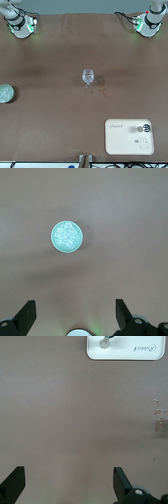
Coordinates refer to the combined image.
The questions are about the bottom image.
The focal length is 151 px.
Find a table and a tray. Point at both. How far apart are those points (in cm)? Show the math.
Table: pixel (68, 480), depth ≈ 68.3 cm
Tray: pixel (127, 342), depth ≈ 59.6 cm
Difference in the image plane ≈ 63.4 cm
Depth difference = 68.3 - 59.6 = 8.7 cm
Straight-line distance = √(difference in the image plane² + depth difference²) = √(63.4² + 8.7²) = 64.0 cm
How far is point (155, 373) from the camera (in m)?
0.612
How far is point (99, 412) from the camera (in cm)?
63.8
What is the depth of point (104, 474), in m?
0.675
